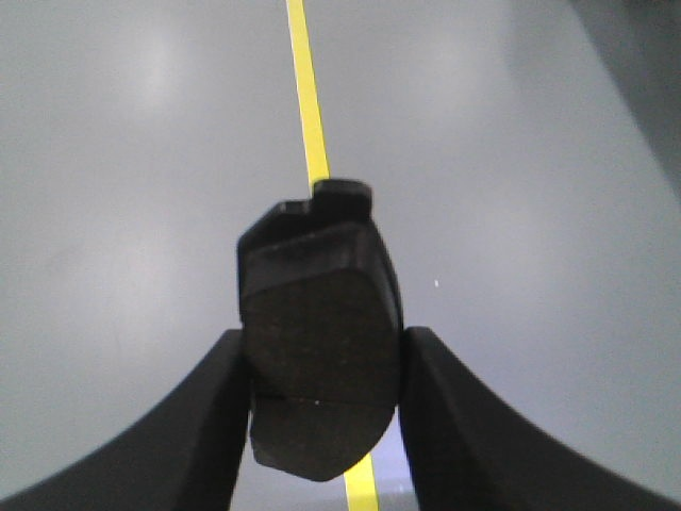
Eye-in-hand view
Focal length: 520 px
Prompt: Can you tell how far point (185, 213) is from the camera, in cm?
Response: 124.9 centimeters.

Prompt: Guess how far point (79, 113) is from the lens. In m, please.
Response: 1.388 meters.

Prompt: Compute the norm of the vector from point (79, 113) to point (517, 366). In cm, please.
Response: 124.9 centimeters.

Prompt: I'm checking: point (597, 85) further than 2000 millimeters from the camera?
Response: No.

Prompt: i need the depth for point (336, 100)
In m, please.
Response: 1.512 meters.

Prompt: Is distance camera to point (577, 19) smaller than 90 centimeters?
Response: No.

